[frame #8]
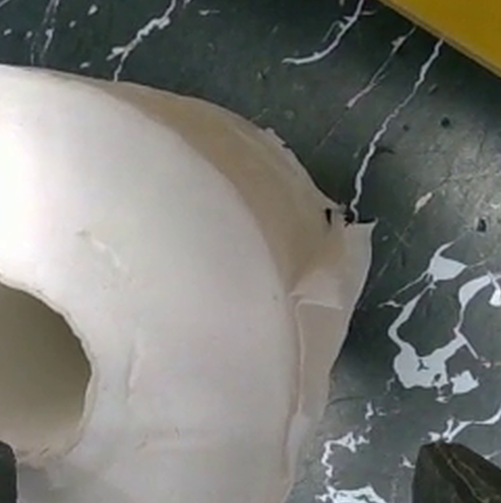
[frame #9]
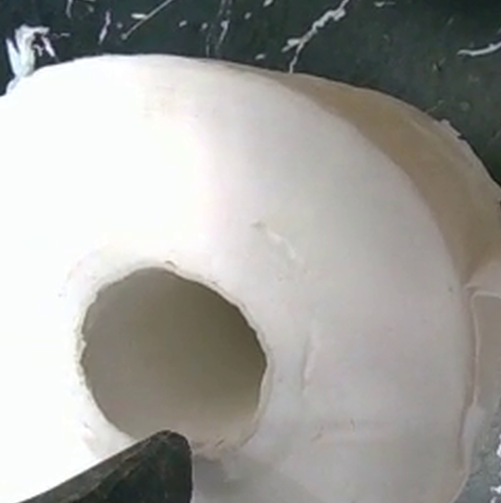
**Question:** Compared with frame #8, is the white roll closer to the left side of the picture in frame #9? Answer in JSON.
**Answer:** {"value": "no"}

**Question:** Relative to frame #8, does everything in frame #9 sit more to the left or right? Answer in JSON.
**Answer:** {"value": "right"}

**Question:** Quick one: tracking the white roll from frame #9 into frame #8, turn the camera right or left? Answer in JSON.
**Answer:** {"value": "left"}

